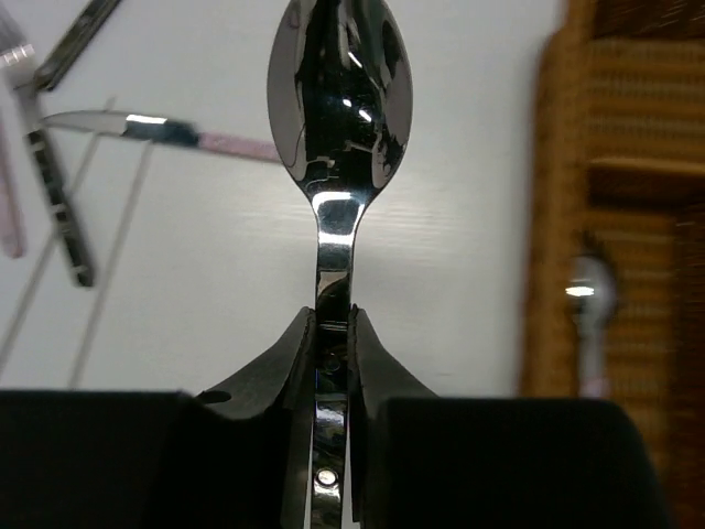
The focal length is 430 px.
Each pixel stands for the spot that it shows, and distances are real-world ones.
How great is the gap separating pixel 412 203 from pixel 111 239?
21.6 centimetres

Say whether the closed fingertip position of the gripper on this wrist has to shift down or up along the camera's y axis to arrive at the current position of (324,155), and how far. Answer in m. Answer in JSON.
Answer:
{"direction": "up", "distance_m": 0.050}

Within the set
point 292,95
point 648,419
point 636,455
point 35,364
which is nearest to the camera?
point 636,455

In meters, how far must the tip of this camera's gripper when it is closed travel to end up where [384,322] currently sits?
0.15

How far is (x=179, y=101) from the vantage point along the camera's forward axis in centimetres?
31.1

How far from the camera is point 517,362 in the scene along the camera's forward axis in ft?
0.96

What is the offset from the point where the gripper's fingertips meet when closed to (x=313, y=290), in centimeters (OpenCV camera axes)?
(-2.1, -0.3, 15.1)

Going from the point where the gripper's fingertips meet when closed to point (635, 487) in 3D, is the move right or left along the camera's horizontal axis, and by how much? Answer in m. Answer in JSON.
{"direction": "right", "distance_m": 0.027}

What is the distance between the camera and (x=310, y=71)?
120mm

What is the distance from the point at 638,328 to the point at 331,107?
27.0 cm

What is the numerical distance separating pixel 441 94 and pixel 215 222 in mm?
185

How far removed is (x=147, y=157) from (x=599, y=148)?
31.9 centimetres

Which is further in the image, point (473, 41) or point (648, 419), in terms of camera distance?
point (473, 41)

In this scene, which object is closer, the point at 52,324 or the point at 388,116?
the point at 388,116

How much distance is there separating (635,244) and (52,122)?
422mm

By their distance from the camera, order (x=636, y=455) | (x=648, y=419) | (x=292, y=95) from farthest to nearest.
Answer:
(x=648, y=419) > (x=292, y=95) > (x=636, y=455)

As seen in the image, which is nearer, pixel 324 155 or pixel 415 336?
pixel 324 155

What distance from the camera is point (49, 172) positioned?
0.993 feet

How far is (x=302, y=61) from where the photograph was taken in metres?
0.12

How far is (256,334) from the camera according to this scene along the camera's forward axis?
300mm

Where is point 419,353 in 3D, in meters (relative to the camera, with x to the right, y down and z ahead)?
(0.045, 0.056, 0.296)

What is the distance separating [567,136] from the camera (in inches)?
9.61

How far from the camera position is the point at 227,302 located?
302mm

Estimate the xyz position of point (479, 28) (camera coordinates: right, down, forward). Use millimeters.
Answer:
(92, -176, 310)

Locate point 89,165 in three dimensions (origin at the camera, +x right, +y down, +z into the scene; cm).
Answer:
(-19.1, -7.6, 31.0)

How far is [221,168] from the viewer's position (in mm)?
308

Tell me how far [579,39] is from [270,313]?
0.26 m
